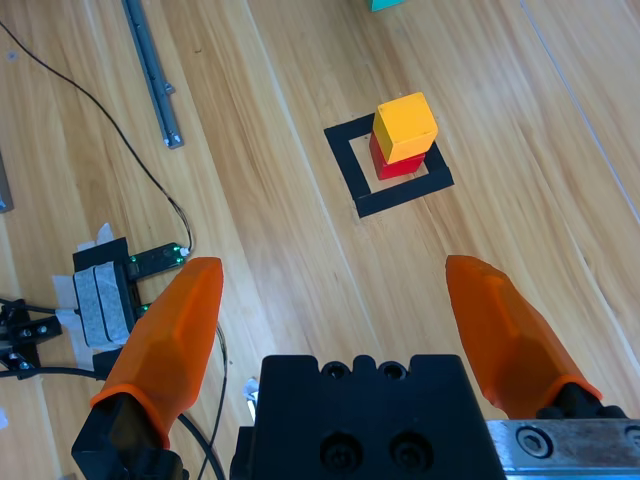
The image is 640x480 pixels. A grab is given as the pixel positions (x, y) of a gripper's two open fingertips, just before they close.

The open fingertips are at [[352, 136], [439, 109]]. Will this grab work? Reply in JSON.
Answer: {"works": true}

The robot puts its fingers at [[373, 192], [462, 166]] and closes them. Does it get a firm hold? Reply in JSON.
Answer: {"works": false, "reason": "misses"}

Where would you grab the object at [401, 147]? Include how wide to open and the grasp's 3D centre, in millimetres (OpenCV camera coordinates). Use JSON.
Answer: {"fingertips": [[356, 143], [445, 130]], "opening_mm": 81, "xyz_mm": [73, -100, 352]}

